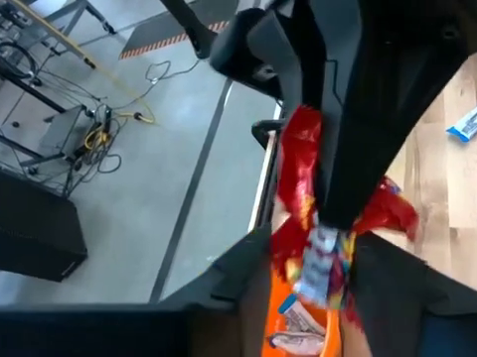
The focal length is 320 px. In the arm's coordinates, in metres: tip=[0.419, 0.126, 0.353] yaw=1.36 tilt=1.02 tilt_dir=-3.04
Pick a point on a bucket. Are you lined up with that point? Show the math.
Bucket: pixel (297, 327)
Going straight down, the gripper lands at: (309, 237)
Offset right in the picture ≈ -0.146 m
Offset up in the picture ≈ 0.032 m (measured in the arm's xy plane; from this camera angle, the point appears below the landing spot)
Picture right, in the arm's axes = (cos(yaw), sin(yaw)) = (cos(1.36), sin(1.36)) = (0.209, 0.978)
Picture up, in the arm's axes = (-sin(yaw), cos(yaw)) = (-0.978, 0.209)
Move = offset right × picture right + offset up × picture up = -0.146 × (0.209, 0.978) + 0.032 × (-0.978, 0.209) = (-0.062, -0.136) m
Target = tip + move = (0.419, 0.126) + (-0.062, -0.136) = (0.357, -0.010) m
Distance to move = √((-0.062)² + (-0.136)²) = 0.149 m
Lined up (within 0.02 m)? 0.149 ≥ 0.02, so no
